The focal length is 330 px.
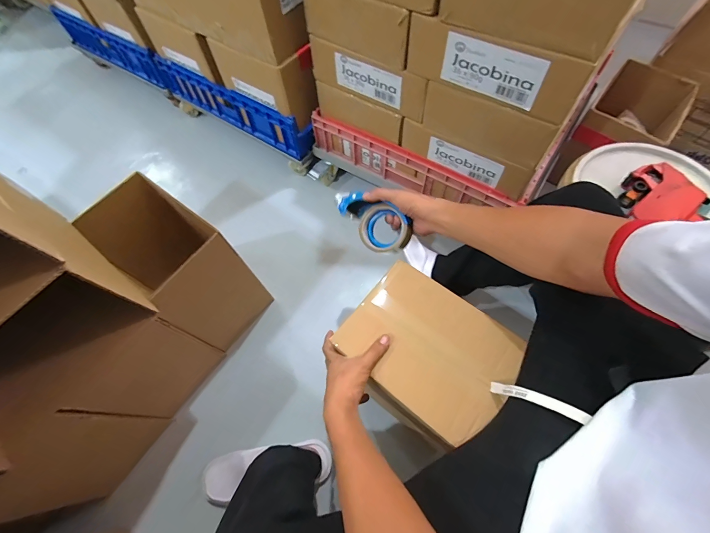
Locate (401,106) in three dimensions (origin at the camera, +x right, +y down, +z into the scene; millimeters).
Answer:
(114, -389, 797)

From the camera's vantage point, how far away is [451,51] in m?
0.627

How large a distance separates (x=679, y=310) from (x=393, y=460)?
69.2 cm

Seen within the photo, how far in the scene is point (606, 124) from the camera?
0.890 metres

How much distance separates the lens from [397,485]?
1.203 ft

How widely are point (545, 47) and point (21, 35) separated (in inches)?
107.21

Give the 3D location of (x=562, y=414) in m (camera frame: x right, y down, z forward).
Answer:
(0.251, 0.179, 0.396)

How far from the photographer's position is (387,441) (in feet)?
2.698

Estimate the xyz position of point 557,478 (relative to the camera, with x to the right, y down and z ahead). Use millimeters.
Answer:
(221, 232, 357)

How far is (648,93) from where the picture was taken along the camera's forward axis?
1000mm

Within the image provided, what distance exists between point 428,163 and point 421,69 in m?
0.236

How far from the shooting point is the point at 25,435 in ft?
1.848

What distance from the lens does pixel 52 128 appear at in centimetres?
148.9

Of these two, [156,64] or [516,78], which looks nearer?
[516,78]

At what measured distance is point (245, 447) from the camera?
0.830 m

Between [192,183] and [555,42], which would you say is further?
[192,183]

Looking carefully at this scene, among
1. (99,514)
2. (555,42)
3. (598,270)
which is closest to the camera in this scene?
(598,270)

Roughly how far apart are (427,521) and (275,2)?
39.52 inches

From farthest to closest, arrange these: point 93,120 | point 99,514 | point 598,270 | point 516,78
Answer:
1. point 93,120
2. point 99,514
3. point 516,78
4. point 598,270

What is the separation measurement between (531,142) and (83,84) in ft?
6.881

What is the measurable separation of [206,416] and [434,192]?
87.0 cm

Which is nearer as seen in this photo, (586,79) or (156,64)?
(586,79)

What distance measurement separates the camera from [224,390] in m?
0.893
